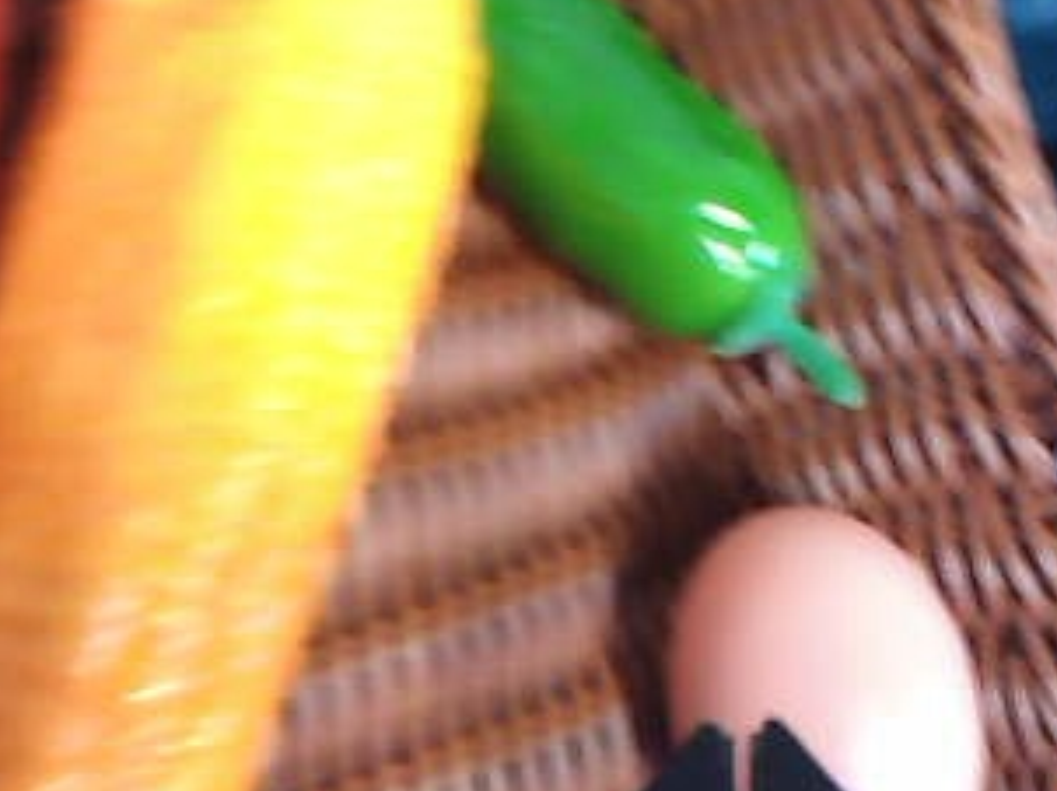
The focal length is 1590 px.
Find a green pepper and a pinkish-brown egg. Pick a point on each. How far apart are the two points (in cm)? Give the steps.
Green pepper: at (628, 169), depth: about 22.4 cm
Pinkish-brown egg: at (813, 628), depth: about 22.2 cm
Difference in the image plane: about 6.9 cm
Depth difference = 22.4 - 22.2 = 0.2 cm
Distance = sqrt(difference in the image plane^2 + depth difference^2) = sqrt(6.9^2 + 0.2^2) = 6.9 cm
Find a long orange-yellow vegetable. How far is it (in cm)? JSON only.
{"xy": [253, 138], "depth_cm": 17.5}
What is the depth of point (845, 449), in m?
0.253
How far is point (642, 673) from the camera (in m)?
0.245
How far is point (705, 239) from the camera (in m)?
0.226
